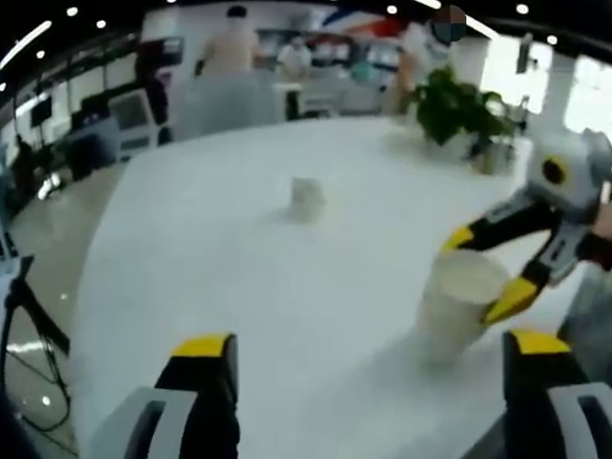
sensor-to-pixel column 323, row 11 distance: 3.83 m
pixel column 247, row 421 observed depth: 0.20 m
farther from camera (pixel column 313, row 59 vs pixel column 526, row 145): pixel column 313, row 59
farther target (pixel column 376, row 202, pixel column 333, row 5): pixel column 333, row 5
